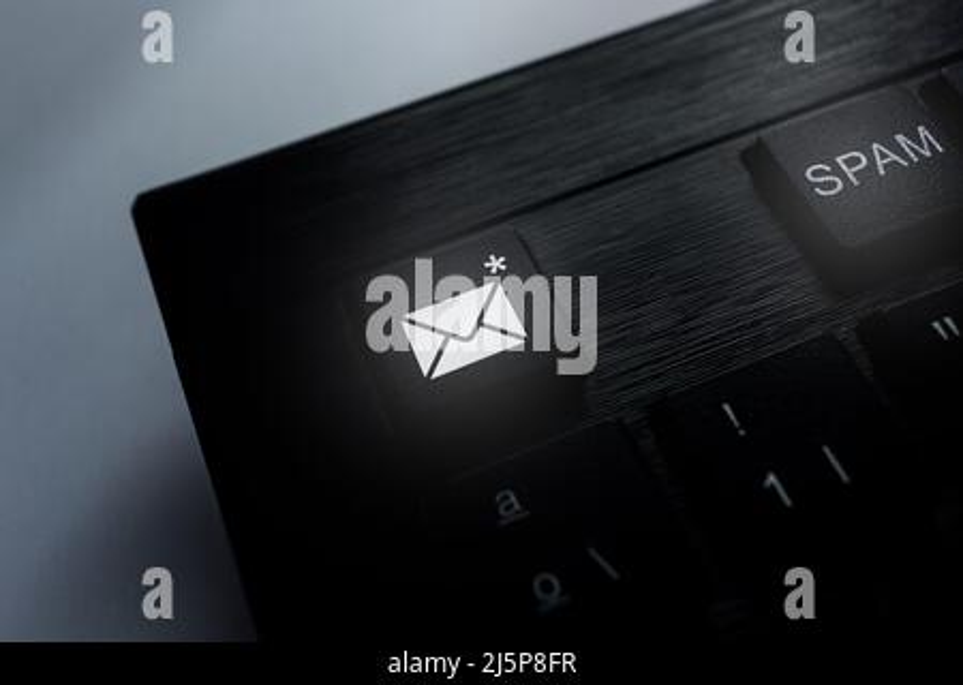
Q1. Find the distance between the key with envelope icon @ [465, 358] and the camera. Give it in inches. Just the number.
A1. 3.6

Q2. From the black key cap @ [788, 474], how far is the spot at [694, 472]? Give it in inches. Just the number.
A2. 0.2

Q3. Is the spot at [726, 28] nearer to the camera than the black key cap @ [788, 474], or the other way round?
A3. black key cap @ [788, 474]

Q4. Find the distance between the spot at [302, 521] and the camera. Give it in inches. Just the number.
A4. 3.6

